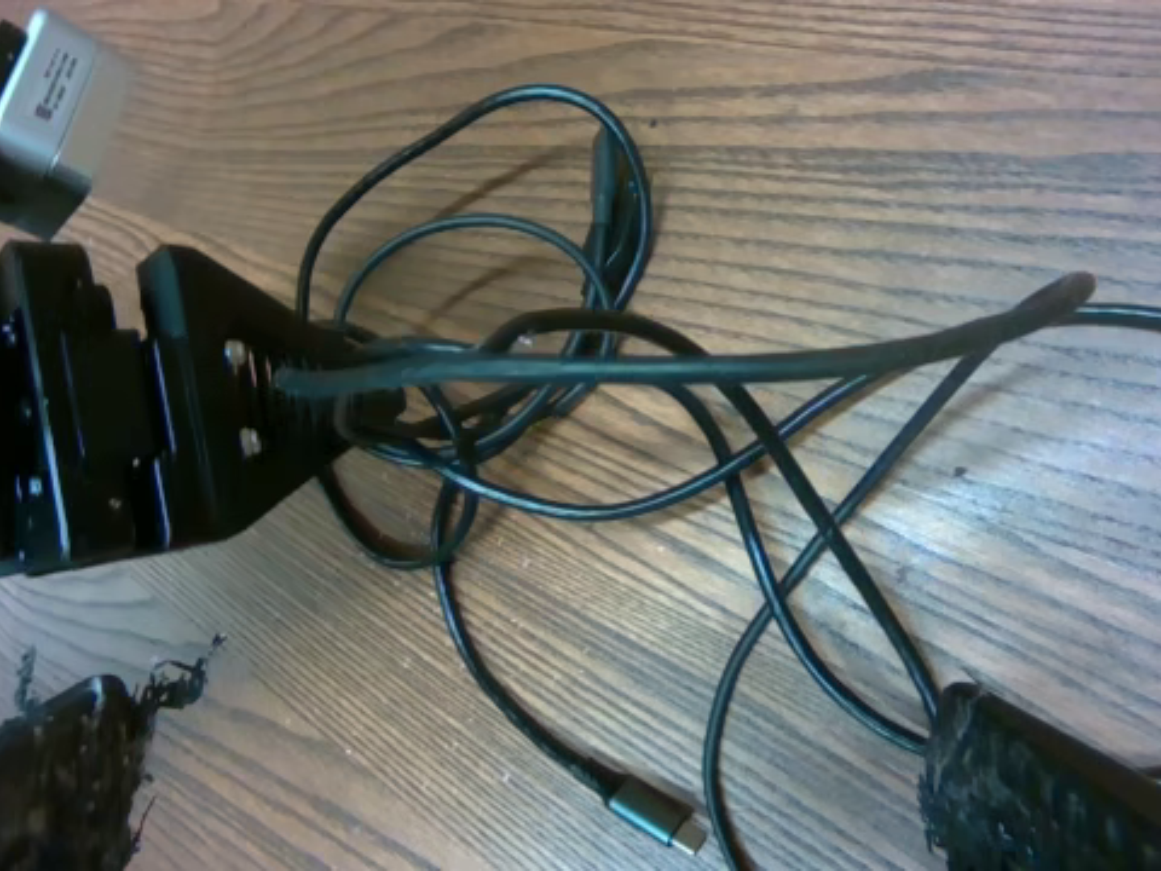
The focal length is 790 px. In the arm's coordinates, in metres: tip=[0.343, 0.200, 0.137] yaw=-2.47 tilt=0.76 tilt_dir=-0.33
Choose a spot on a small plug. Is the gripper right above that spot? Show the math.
Small plug: at (661, 814)
Where the gripper would land: (782, 643)
Offset right in the image: about -0.037 m
Offset up in the image: about -0.050 m
Image right, in the arm's axes = (cos(yaw), sin(yaw)) = (cos(-2.47), sin(-2.47)) = (-0.783, -0.622)
Image up, in the arm's axes = (-sin(yaw), cos(yaw)) = (0.622, -0.783)
Move = offset right * image right + offset up * image up = -0.037 * (-0.783, -0.622) + (-0.050) * (0.622, -0.783) = (-0.002, 0.062) m
New position = tip + move = (0.343, 0.200) + (-0.002, 0.062) = (0.341, 0.262) m
Distance to move = sqrt((-0.002)^2 + 0.062^2) = 0.062 m
Lined up (within 0.02 m)? 0.062 >= 0.02, so no
